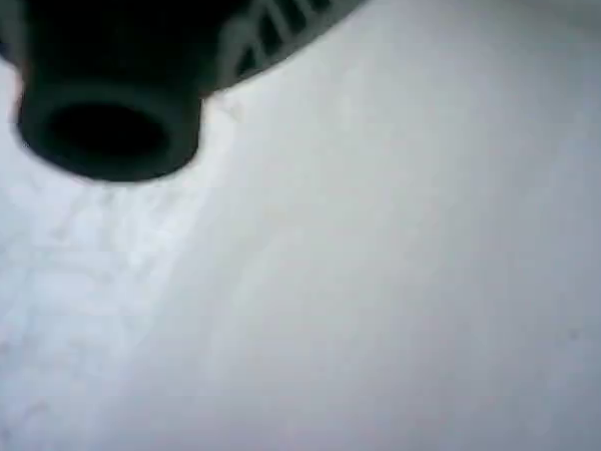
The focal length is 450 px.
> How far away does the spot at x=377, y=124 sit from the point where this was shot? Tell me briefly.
Its depth is about 22.8 cm.
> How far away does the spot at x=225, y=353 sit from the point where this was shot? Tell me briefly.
Its depth is about 25.1 cm.
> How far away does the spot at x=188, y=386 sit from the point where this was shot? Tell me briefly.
Its depth is about 25.4 cm.
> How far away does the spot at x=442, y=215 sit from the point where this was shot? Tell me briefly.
Its depth is about 24.1 cm.
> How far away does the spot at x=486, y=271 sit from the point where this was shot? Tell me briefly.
Its depth is about 25.1 cm.
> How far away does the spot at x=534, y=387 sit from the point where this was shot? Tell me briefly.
Its depth is about 27.0 cm.
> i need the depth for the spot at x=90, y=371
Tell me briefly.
Estimated at 24.8 cm.
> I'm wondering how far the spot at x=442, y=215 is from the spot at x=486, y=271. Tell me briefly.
About 4.0 cm.
